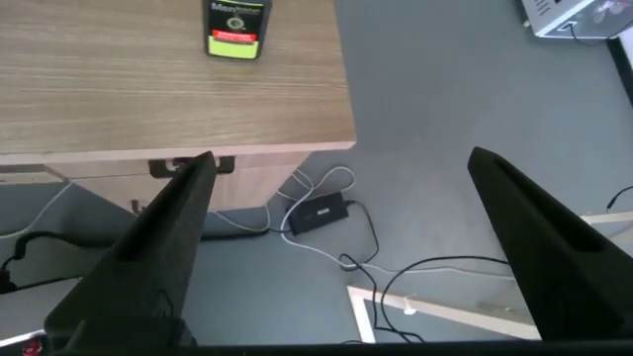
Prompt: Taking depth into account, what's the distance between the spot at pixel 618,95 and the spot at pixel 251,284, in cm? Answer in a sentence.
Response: The spot at pixel 251,284 lies at a distance from the spot at pixel 618,95 of about 222.5 cm.

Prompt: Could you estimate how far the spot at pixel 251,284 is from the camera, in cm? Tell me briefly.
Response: The depth of the spot at pixel 251,284 is 100.8 cm.

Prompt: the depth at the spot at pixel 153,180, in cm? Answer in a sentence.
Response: The distance between the lens and the spot at pixel 153,180 is 49.6 cm.

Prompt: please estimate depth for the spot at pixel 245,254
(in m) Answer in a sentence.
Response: The camera sees the spot at pixel 245,254 at a depth of 1.025 m.

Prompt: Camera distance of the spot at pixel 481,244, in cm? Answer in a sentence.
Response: The spot at pixel 481,244 is at a depth of 130.8 cm.

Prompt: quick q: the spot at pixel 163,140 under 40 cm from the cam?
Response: yes

